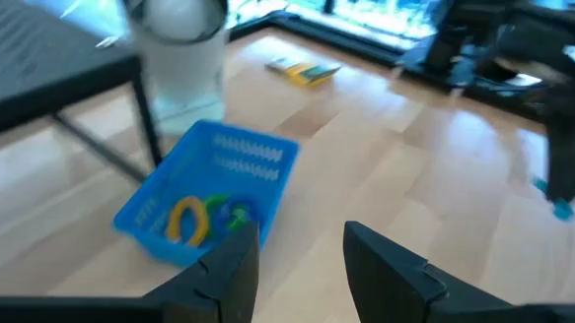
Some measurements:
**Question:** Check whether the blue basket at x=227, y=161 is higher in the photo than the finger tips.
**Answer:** Yes.

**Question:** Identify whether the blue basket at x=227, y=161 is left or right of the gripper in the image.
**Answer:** Left.

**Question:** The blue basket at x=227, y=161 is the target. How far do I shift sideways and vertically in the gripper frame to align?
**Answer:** 0.06 m to the left, 0.05 m down.

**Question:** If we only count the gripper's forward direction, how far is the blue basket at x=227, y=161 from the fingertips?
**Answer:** 0.25 m.

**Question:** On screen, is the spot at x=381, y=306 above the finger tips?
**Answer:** No.

